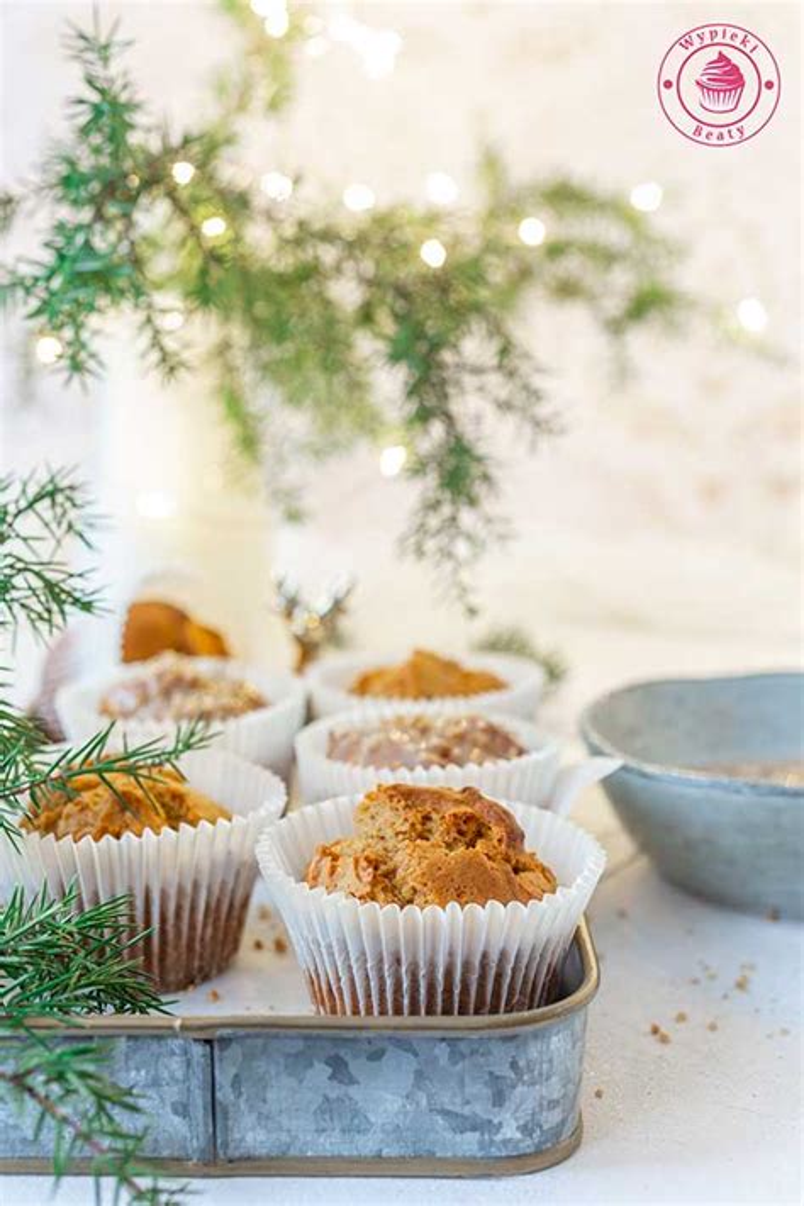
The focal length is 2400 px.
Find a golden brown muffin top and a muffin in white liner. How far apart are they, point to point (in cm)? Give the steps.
Golden brown muffin top: pixel (431, 850), depth ≈ 53.7 cm
Muffin in white liner: pixel (429, 935), depth ≈ 52.1 cm
Offset across the image ≈ 1.7 cm
Depth offset = 53.7 − 52.1 = 1.6 cm
Total distance = √(offset across the image² + depth offset²) = √(1.7² + 1.6²) = 2.3 cm
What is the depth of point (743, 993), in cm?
60.1
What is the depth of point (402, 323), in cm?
72.1
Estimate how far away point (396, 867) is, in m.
0.538
